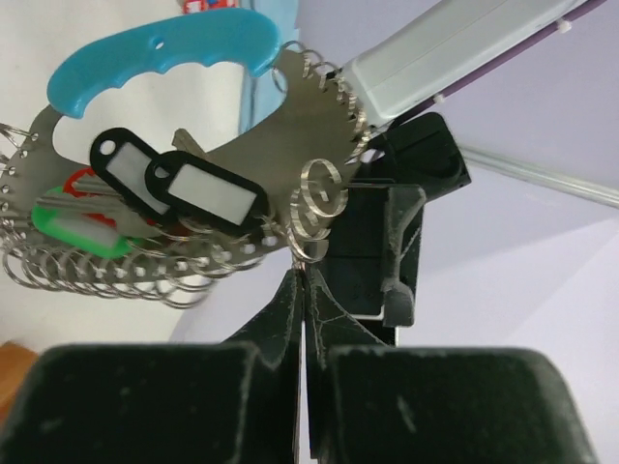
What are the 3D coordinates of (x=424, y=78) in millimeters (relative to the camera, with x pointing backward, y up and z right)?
(-272, 112, 83)

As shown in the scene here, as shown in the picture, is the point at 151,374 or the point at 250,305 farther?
the point at 250,305

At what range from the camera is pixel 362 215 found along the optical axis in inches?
9.17

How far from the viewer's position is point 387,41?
277mm

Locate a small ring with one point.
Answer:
(309, 246)

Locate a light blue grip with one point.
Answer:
(164, 53)

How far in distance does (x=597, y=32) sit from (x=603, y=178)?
37.0cm

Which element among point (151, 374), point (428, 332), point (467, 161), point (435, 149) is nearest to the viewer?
point (151, 374)

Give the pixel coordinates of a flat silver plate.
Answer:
[251,145]

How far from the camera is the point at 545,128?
0.841m

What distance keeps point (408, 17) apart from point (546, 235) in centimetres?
58.1

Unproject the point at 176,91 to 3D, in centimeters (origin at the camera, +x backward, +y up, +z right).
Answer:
(-49.2, 18.6, -17.4)

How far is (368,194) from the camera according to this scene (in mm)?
231

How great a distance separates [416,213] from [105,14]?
1.139 feet

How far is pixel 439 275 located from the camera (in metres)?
0.874

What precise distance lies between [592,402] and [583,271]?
0.286 m

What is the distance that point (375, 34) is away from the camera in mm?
812

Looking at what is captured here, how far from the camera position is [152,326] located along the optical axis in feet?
2.061

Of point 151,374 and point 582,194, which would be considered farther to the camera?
point 582,194

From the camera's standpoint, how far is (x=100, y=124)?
389 millimetres
